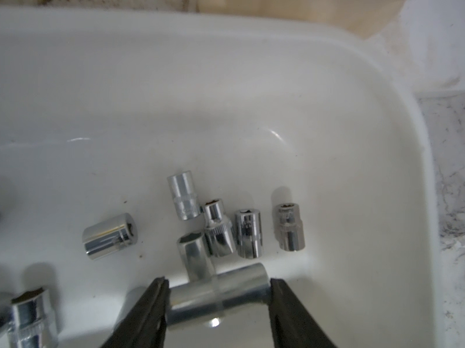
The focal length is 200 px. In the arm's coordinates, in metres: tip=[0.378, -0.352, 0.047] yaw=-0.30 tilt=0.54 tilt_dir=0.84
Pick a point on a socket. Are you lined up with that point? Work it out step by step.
Socket: at (219, 294)
Going straight down, the gripper lands at: (217, 287)
Offset right in the picture ≈ -0.003 m
Offset up in the picture ≈ 0.005 m (measured parallel to the ground, though from here the point appears below the landing spot)
Picture right, in the arm's axes = (cos(yaw), sin(yaw)) = (cos(-0.30), sin(-0.30)) = (0.955, -0.296)
Picture up, in the arm's axes = (-sin(yaw), cos(yaw)) = (0.296, 0.955)
Move = offset right × picture right + offset up × picture up = -0.003 × (0.955, -0.296) + 0.005 × (0.296, 0.955) = (-0.001, 0.006) m
Goal = tip + move = (0.378, -0.352) + (-0.001, 0.006) = (0.377, -0.346) m
Length of the move = √((-0.001)² + 0.006²) = 0.006 m
Lined up (within 0.02 m)? 0.006 < 0.02, so yes
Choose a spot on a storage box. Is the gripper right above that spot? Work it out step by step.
Storage box: at (415, 157)
Going straight down, the gripper lands at: (217, 287)
Offset right in the picture ≈ 0.067 m
Offset up in the picture ≈ 0.057 m
Picture right, in the arm's axes = (cos(yaw), sin(yaw)) = (cos(-0.30), sin(-0.30)) = (0.955, -0.296)
Picture up, in the arm's axes = (-sin(yaw), cos(yaw)) = (0.296, 0.955)
Move = offset right × picture right + offset up × picture up = 0.067 × (0.955, -0.296) + 0.057 × (0.296, 0.955) = (0.081, 0.035) m
Goal = tip + move = (0.378, -0.352) + (0.081, 0.035) = (0.459, -0.317) m
Length of the move = √(0.081² + 0.035²) = 0.088 m
Lined up (within 0.02 m)? 0.088 ≥ 0.02, so no
